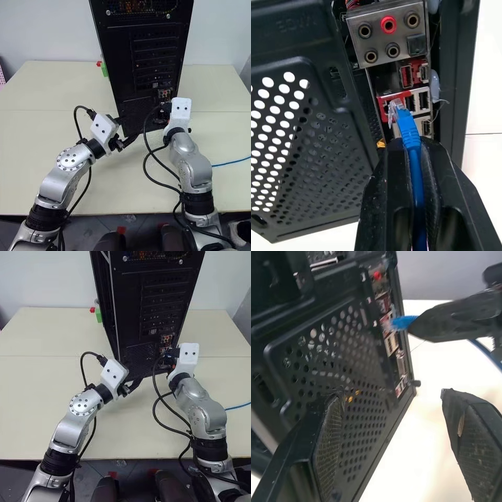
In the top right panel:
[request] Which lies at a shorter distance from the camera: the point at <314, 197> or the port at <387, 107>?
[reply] It's the port at <387, 107>.
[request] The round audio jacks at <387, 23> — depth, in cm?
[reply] The camera is 10 centimetres from the round audio jacks at <387, 23>.
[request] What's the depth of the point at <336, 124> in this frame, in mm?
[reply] The depth is 128 millimetres.
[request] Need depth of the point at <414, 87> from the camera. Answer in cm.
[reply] Around 12 centimetres.
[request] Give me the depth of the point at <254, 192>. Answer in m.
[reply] The camera is 0.15 metres from the point at <254, 192>.
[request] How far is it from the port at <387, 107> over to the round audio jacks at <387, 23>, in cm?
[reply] Just about 5 centimetres.
